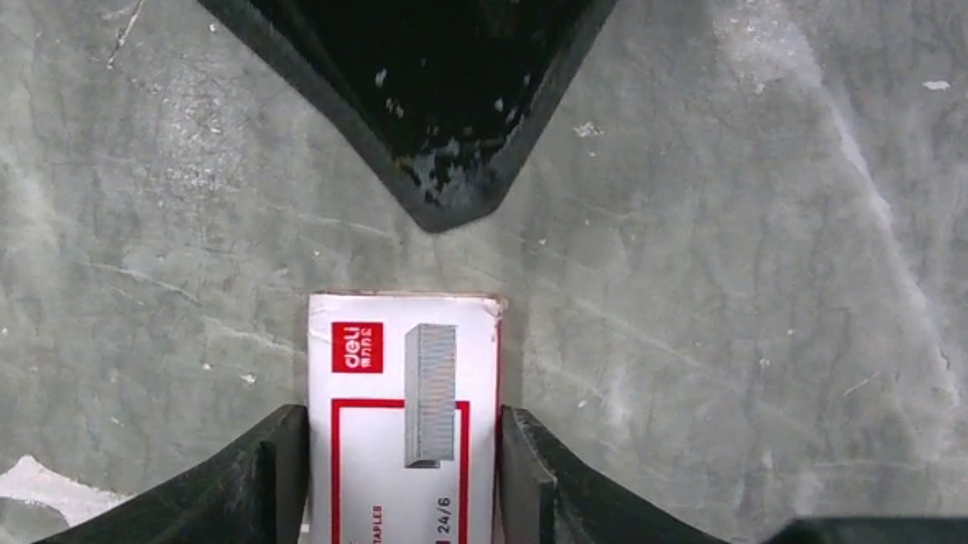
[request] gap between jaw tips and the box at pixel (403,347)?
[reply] 2.1 cm
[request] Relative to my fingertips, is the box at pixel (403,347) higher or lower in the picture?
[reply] higher
